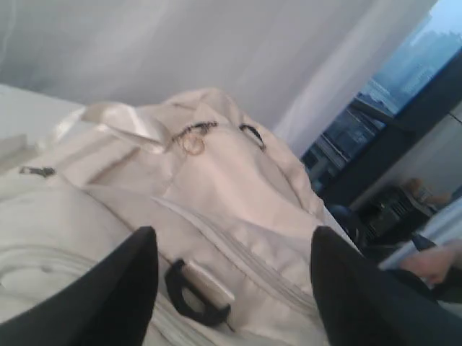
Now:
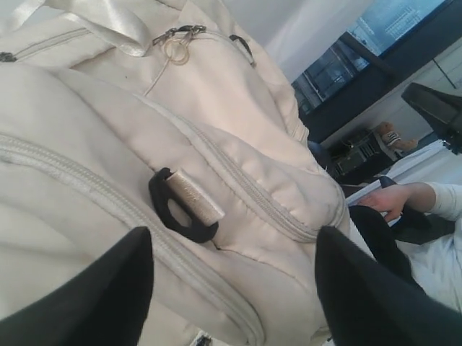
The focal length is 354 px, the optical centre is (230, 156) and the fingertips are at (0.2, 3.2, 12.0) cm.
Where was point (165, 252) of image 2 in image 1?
[180, 339]
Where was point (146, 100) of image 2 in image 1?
[163, 201]
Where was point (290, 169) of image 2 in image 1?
[302, 245]
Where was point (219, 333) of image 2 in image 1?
out of view
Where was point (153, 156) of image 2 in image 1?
[169, 249]
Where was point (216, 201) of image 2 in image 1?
[226, 285]
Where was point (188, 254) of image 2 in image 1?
[200, 338]
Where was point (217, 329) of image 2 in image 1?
out of view
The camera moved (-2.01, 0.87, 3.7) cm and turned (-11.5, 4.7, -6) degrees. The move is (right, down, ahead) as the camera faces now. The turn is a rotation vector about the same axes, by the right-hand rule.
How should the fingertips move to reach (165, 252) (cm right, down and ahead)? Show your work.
In image 1: (180, 339)
Lens distortion: small
Corrected for the turn = (180, 339) rotated by (11.5, -4.7, 6) degrees = (141, 252)
Parallax in x = 141 - 165 = -24 px
Pixels from centre = 141 - 230 = -89 px
Depth = (focal length * move right - pixels from centre * move ahead) / parallax = (354 * (-2.01) - (-89) * 3.7) / (-24) = (-711.54 - (-329.3)) / (-24) = -382.24 / (-24) = 15.9 cm
Right of the camera = (x - centre x) * depth / focal length = (165 - 230) * 15.9 / 354 = -2.9 cm
Down from the camera = (y - centre y) * depth / focal length = (252 - 156) * 15.9 / 354 = 4.3 cm
From the fingertips = (right, down, depth) - fingertips = (-2.9, 4.3, 15.9) - (0.2, 3.2, 12.0) = (-3.1, 1.1, 3.9) cm
Between the fingers? no
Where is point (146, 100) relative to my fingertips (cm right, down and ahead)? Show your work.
In image 1: (163, 201)
Lens distortion: small
Corrected for the turn = (163, 201) rotated by (11.5, -4.7, 6) degrees = (132, 121)
Parallax in y = 121 - 100 = 21 px
Pixels from centre = 121 - 156 = -35 px
Depth = (focal length * move down - pixels from centre * move ahead) / parallax = (354 * 0.87 - (-35) * 3.7) / 21 = (307.98 - (-129.5)) / 21 = 437.48 / 21 = 20.8 cm
Right of the camera = (x - centre x) * depth / focal length = (146 - 230) * 20.8 / 354 = -4.9 cm
Down from the camera = (y - centre y) * depth / focal length = (100 - 156) * 20.8 / 354 = -3.3 cm
From the fingertips = (right, down, depth) - fingertips = (-4.9, -3.3, 20.8) - (0.2, 3.2, 12.0) = (-5.1, -6.5, 8.8) cm
Between the fingers? no
